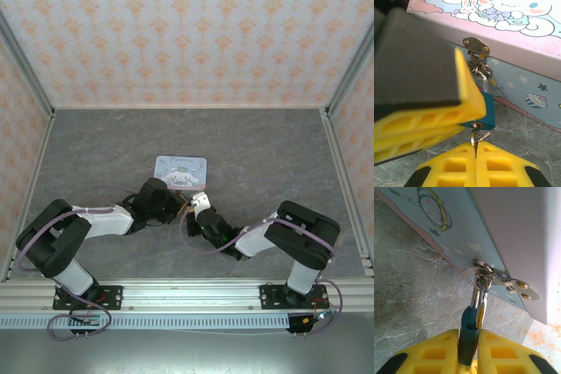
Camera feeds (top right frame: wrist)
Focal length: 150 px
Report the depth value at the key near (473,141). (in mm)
89 mm
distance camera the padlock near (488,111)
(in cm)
9.7 cm
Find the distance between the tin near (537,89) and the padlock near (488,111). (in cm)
3.7 cm
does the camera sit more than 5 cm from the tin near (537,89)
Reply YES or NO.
YES
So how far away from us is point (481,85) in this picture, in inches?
5.4 in
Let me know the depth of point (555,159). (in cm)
11.2 cm
